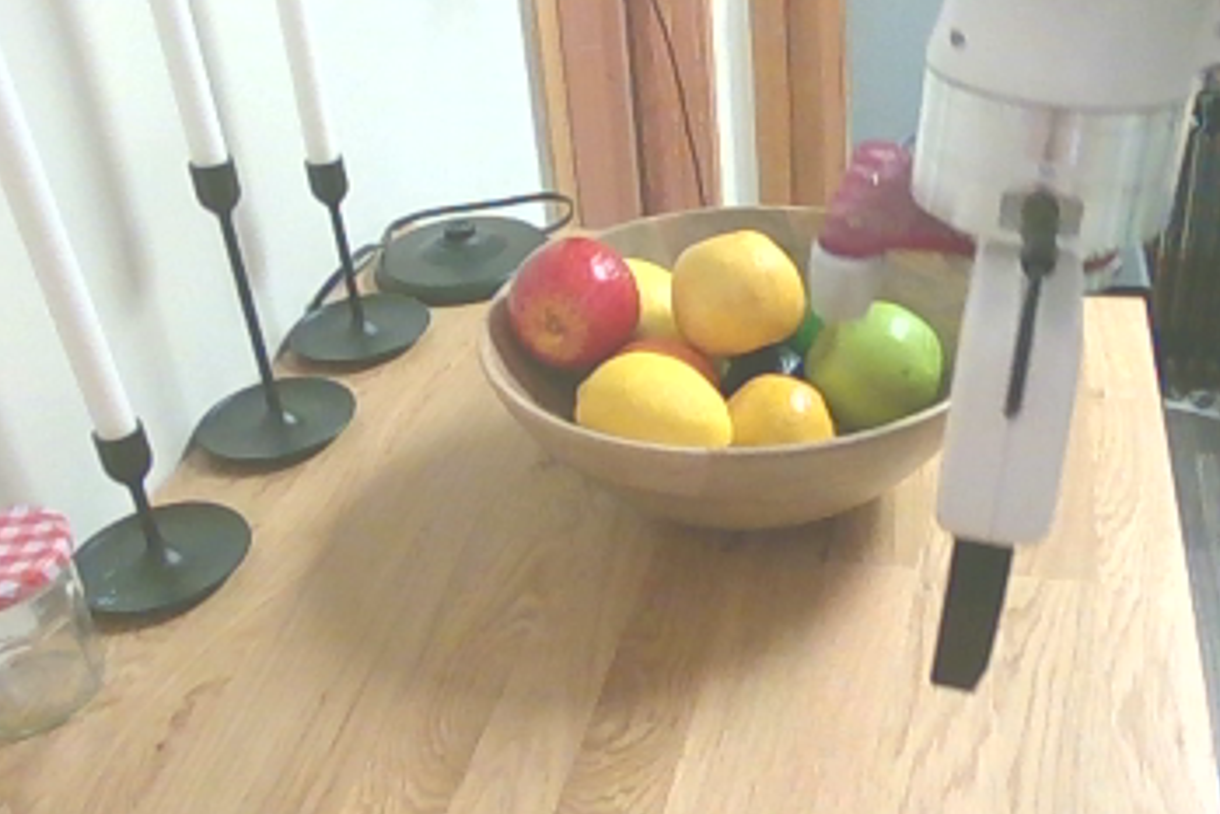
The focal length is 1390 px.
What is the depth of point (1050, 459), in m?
0.411
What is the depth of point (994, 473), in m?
0.417
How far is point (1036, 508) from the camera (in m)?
0.418
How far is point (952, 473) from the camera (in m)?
0.420
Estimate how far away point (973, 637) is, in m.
0.505
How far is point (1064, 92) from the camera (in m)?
0.417
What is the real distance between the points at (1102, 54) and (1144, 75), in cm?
1.6
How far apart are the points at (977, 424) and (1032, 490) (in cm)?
2.7
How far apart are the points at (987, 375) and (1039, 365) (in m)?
0.015
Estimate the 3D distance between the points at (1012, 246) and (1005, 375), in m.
0.060
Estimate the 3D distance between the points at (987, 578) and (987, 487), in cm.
7.8
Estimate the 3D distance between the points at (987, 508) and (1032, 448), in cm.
2.4
